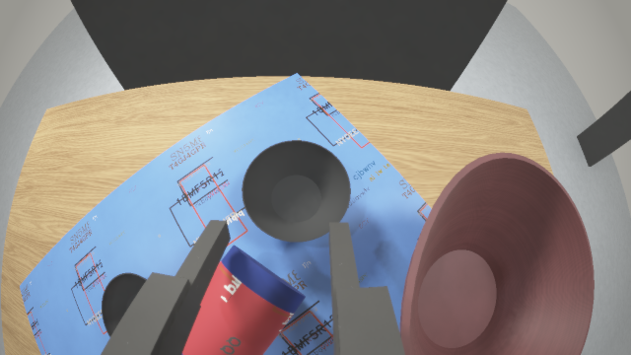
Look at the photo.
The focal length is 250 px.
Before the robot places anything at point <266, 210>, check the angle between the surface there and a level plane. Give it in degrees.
47

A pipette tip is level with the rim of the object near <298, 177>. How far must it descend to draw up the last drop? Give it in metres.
0.027

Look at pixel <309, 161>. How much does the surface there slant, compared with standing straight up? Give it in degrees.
40

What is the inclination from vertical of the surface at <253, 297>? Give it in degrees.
80

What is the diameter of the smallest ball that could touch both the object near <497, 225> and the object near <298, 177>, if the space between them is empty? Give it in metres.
0.066

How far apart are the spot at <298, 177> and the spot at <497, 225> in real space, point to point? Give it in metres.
0.200

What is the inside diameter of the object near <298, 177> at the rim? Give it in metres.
0.089

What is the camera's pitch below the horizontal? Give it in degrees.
66

